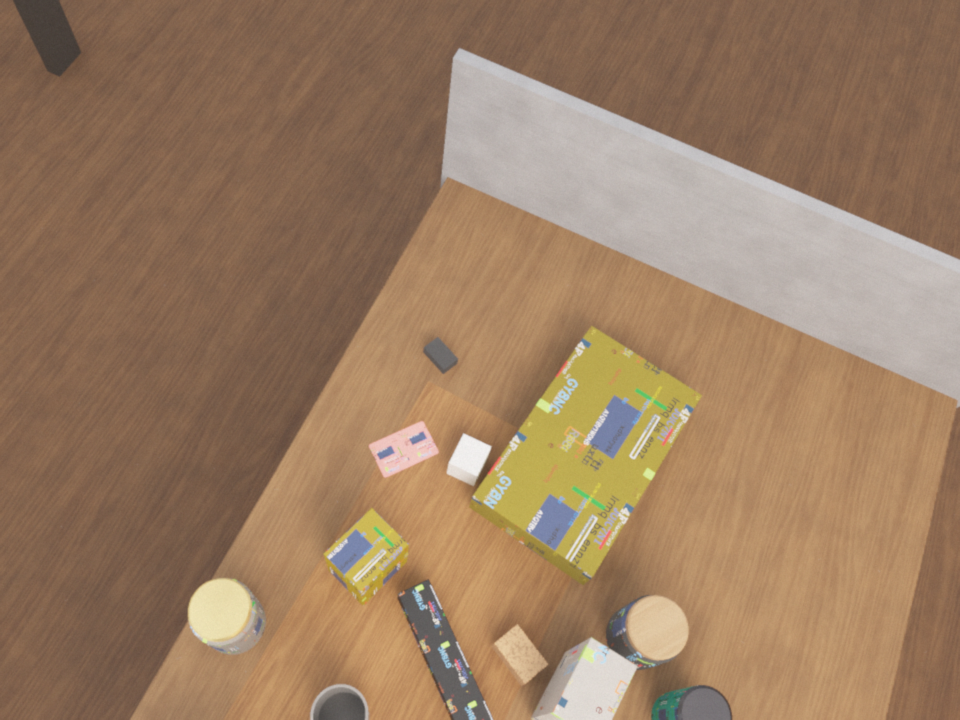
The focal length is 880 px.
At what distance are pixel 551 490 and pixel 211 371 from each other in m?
1.081

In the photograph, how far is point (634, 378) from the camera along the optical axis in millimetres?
1272

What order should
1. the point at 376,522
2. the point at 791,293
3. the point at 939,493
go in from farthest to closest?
the point at 939,493 → the point at 791,293 → the point at 376,522

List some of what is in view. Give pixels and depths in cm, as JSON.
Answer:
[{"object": "card", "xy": [403, 449], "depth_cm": 125.9}]

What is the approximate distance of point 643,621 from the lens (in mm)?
1084

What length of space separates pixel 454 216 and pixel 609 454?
18.64 inches

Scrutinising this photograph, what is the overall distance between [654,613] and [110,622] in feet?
3.883

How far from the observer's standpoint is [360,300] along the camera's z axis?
2108mm

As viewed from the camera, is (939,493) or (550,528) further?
(939,493)

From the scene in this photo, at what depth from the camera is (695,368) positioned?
1.360 meters

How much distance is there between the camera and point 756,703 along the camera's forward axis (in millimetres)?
1165

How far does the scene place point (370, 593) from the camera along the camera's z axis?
1.137 m

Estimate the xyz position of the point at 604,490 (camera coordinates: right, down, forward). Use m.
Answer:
(0.169, 0.177, 1.199)

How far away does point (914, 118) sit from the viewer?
8.270ft

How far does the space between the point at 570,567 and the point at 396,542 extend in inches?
9.56

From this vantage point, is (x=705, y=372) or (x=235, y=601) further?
(x=705, y=372)

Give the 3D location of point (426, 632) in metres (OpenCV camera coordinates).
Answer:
(-0.068, 0.347, 1.123)

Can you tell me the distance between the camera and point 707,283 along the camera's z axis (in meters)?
1.404
